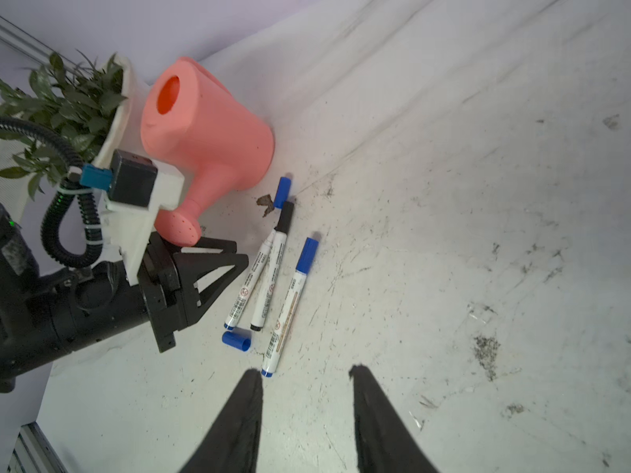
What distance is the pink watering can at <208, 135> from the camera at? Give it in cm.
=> 25.9 cm
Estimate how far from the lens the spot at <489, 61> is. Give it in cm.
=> 23.4 cm
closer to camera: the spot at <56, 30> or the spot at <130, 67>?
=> the spot at <130, 67>
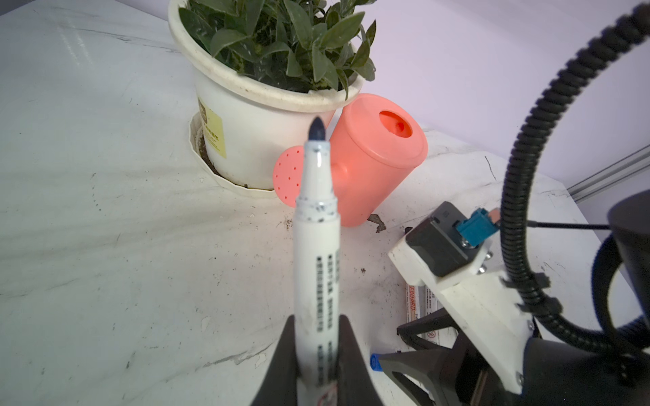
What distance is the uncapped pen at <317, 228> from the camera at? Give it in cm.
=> 5.9 cm
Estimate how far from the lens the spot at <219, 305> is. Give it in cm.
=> 20.6 cm
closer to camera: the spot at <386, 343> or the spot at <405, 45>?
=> the spot at <386, 343>
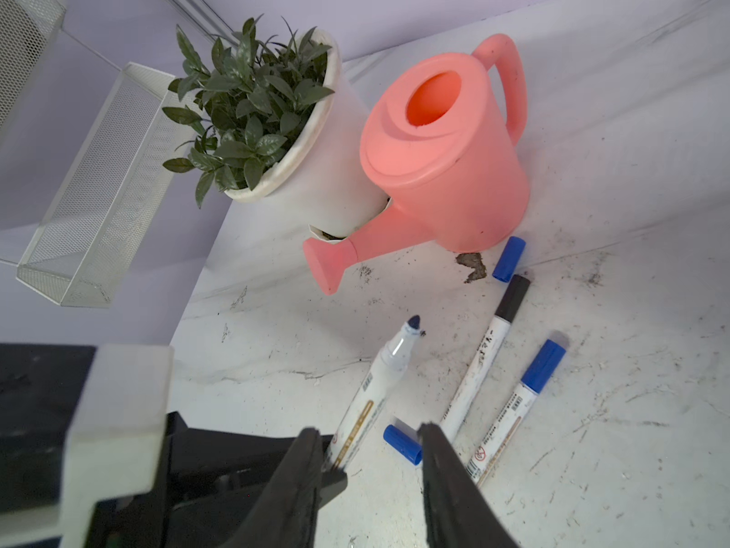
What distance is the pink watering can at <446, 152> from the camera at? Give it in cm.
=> 17.9 cm
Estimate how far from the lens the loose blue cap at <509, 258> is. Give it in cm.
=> 24.6 cm
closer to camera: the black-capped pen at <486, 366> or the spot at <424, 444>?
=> the spot at <424, 444>
